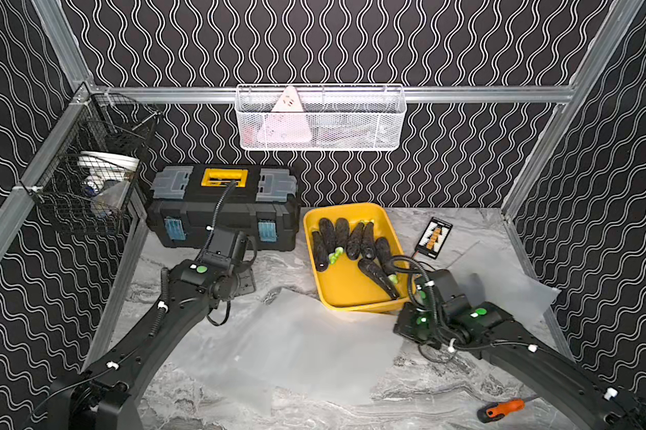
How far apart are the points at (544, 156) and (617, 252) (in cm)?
37.6
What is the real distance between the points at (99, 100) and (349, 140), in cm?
61.7
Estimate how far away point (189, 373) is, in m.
0.903
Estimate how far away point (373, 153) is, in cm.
111.5
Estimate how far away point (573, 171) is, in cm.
96.5
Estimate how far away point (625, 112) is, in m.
0.805
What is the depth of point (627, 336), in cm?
78.9
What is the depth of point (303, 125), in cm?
89.0
